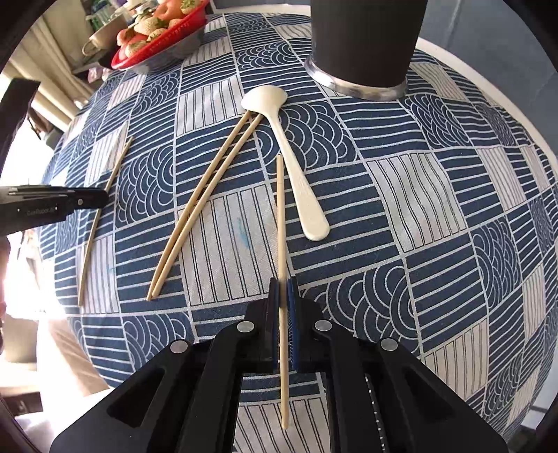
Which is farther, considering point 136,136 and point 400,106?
point 136,136

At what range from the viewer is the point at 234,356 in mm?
62

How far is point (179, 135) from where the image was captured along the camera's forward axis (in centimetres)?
17.3

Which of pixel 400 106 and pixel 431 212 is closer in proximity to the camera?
pixel 431 212

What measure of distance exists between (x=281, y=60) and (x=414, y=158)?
0.18 m

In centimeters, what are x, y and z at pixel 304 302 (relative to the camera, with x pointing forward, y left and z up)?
(9.7, -1.2, -3.3)

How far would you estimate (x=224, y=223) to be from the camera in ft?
0.47

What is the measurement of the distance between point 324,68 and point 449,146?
0.460 feet

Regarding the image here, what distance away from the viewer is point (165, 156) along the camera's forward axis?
168 mm

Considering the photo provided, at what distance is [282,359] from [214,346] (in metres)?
0.06

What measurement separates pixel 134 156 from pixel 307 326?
22.0 centimetres

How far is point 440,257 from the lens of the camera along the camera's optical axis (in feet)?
0.40

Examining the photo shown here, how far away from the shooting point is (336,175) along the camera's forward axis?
0.14 meters

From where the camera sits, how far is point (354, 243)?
0.13 metres

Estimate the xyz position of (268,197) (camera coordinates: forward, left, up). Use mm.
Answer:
(145, 6, 23)

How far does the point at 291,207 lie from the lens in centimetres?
14.2
